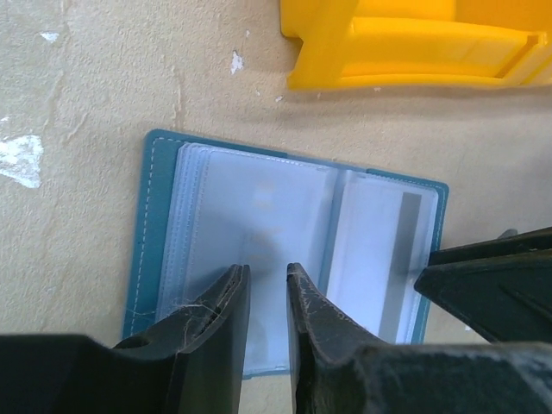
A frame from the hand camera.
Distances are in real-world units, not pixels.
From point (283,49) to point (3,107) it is 0.103 meters.
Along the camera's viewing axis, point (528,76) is 0.167 meters out.
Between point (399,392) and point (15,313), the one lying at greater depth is point (15,313).
